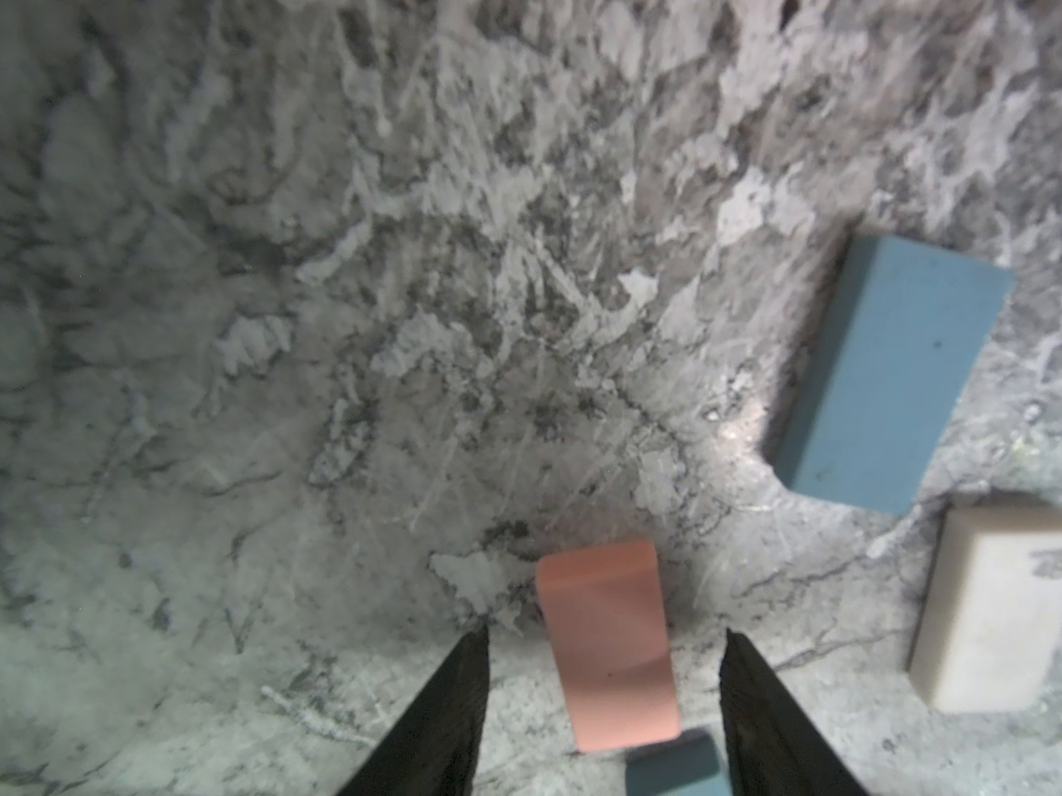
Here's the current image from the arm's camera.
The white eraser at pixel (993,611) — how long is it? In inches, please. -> around 1.9 in
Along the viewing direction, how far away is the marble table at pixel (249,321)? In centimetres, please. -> I'd estimate 8.2 cm.
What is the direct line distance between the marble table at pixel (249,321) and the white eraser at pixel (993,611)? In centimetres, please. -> Estimated: 15.5 cm.
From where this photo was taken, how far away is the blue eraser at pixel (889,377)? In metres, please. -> 0.078 m.
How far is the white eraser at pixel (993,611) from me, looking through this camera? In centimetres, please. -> It's about 9.4 cm away.
